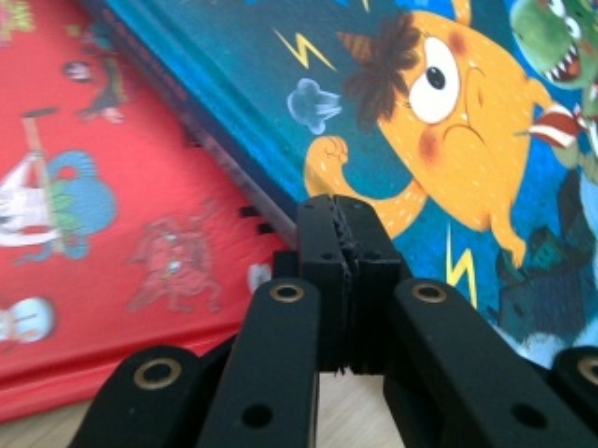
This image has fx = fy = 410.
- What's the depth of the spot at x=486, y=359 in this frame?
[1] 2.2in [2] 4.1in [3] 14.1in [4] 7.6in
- 1
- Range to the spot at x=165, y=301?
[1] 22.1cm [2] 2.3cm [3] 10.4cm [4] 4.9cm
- 3
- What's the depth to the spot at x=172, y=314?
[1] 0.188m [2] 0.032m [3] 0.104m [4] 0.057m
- 3
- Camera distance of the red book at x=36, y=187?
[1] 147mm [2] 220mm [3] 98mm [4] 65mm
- 3
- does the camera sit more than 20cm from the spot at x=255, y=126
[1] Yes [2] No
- 2
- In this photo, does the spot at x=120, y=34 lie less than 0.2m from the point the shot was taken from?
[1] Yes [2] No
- 1
